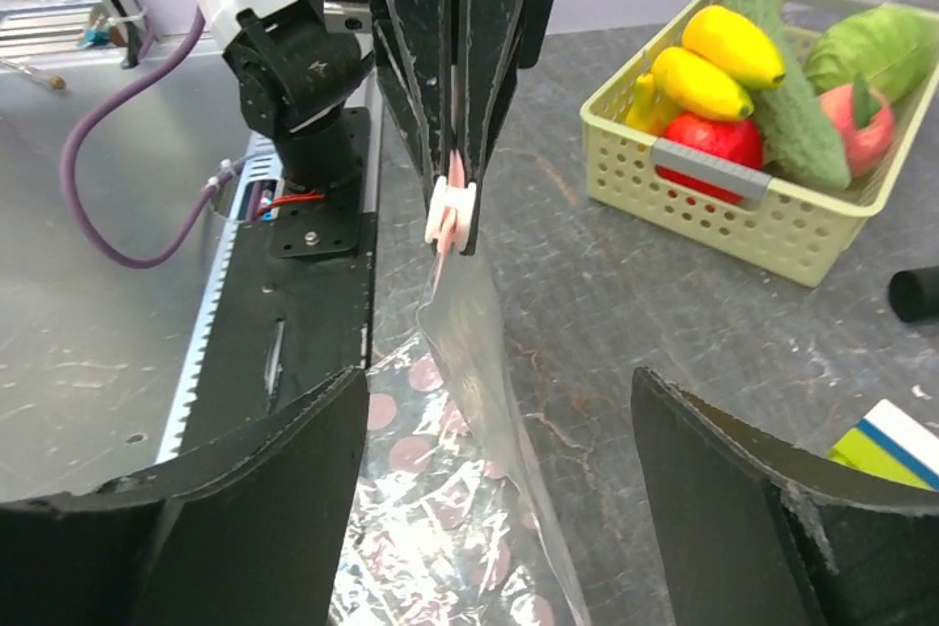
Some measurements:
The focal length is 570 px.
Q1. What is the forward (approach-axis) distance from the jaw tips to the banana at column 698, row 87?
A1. 29.4 cm from the fingertips.

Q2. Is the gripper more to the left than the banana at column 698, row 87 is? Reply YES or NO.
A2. YES

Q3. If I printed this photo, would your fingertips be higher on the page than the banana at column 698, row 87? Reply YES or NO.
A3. NO.

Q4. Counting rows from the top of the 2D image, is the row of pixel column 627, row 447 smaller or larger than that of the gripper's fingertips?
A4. The row number is larger for pixel column 627, row 447.

